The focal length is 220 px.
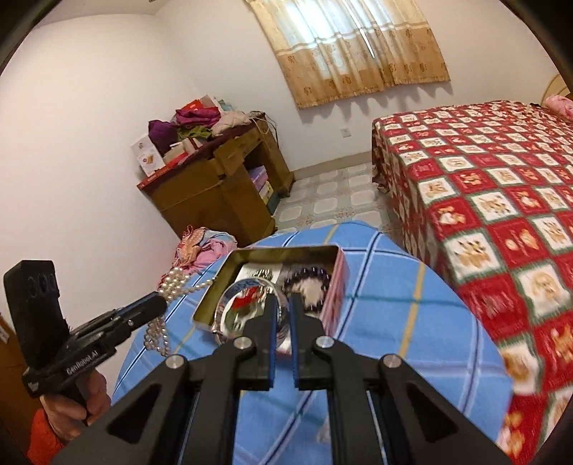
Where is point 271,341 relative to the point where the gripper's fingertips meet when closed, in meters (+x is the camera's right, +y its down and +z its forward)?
(-0.005, 0.003, -0.046)

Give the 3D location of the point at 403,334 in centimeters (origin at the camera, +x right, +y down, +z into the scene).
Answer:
(13.0, 9.5, 18.9)

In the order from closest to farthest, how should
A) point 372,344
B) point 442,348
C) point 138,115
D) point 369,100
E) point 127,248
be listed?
point 442,348 → point 372,344 → point 127,248 → point 138,115 → point 369,100

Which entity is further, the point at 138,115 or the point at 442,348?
the point at 138,115

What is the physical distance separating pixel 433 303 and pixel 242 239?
1262mm

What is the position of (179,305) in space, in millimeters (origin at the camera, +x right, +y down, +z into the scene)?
(-203, 124, 402)

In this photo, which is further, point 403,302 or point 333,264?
point 333,264

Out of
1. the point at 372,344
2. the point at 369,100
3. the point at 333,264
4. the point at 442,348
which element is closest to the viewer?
the point at 442,348

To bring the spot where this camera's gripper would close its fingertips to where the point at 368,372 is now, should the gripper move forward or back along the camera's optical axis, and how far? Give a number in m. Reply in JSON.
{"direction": "back", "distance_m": 0.065}

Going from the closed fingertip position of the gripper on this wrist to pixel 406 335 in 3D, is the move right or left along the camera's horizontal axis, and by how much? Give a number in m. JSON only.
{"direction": "right", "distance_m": 0.131}

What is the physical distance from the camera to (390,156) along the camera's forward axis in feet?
2.341

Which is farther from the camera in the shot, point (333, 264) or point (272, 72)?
point (272, 72)

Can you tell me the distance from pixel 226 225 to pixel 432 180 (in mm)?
1149

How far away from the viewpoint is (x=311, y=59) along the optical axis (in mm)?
1372

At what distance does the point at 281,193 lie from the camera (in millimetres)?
2052

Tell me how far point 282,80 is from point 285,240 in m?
1.902

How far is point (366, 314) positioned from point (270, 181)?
6.061 feet

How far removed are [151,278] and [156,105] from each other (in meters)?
1.411

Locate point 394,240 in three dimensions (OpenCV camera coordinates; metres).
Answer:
(0.631, -0.022, 1.095)

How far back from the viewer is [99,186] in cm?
94.3

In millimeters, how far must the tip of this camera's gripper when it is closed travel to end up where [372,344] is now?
142

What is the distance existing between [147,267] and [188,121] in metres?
1.027

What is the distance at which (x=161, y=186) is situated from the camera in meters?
1.214

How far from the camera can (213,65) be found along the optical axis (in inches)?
61.34

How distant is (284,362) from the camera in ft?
0.779

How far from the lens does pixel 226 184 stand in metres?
1.179

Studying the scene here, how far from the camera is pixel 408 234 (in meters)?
0.705
